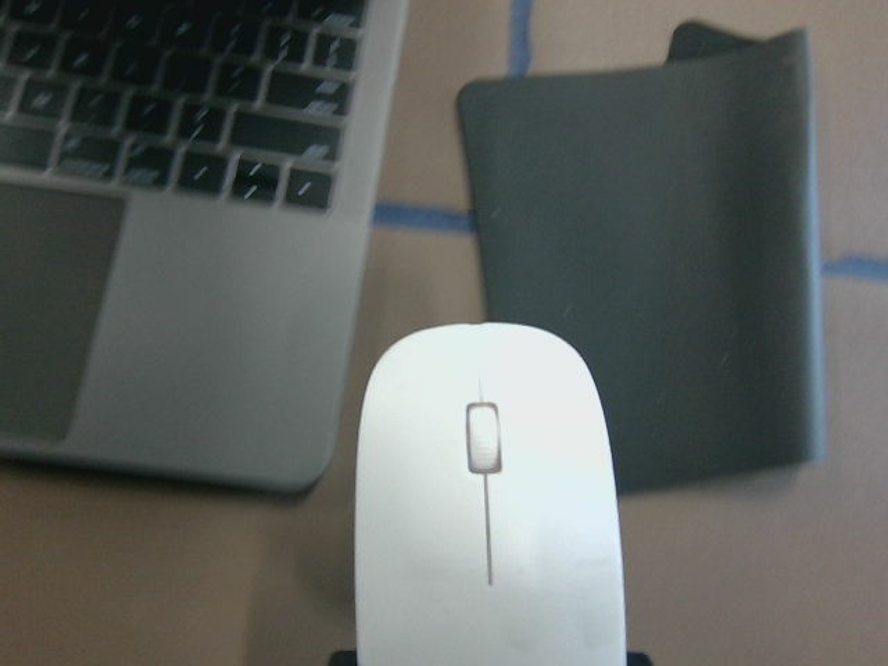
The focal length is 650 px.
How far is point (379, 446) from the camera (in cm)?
12.7
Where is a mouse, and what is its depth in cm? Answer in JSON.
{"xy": [489, 555], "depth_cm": 12.0}
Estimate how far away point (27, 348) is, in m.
0.219
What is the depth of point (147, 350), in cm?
22.3
